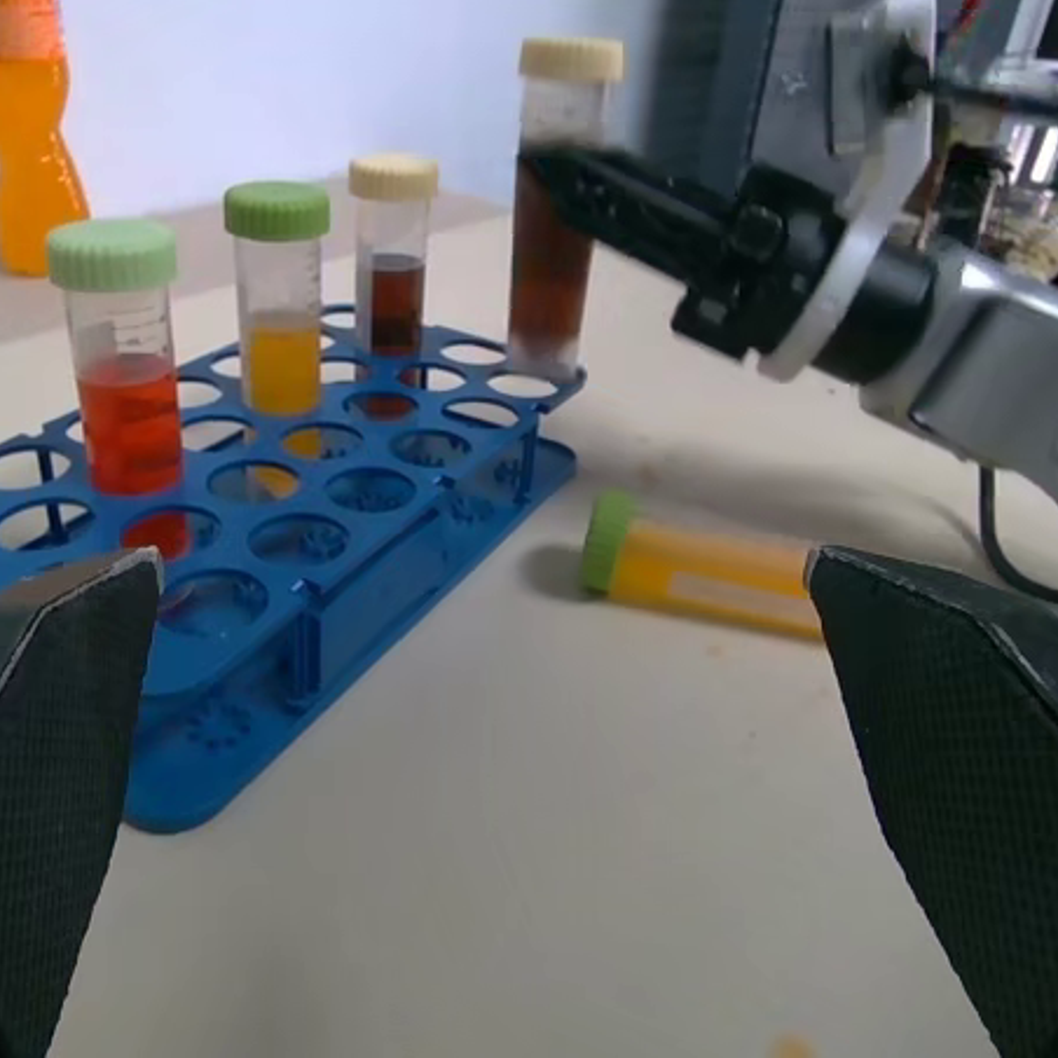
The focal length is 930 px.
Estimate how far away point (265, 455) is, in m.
0.298
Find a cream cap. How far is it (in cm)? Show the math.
Pixel: (569, 57)
Opposite edges: (520, 60), (623, 60)
Size in pixels = 623 - 520 = 103 px
Real size: about 3.2 cm
Depth = focal length * real size / size in pixels = 930 * 3.2 / 103 = 28.9 cm
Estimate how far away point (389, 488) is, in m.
0.292
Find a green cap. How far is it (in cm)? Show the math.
Pixel: (97, 256)
Opposite edges: (47, 255), (176, 255)
Size in pixels = 176 - 47 = 129 px
Real size: about 3.3 cm
Depth = focal length * real size / size in pixels = 930 * 3.3 / 129 = 23.8 cm
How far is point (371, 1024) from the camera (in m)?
0.182
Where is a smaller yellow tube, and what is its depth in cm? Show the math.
Pixel: (731, 579)
Opposite edges: (695, 617), (717, 533)
Size in pixels = sqrt((717 - 695)^2 + (617 - 533)^2) = 87 px
Real size: about 2.9 cm
Depth = focal length * real size / size in pixels = 930 * 2.9 / 87 = 31.0 cm
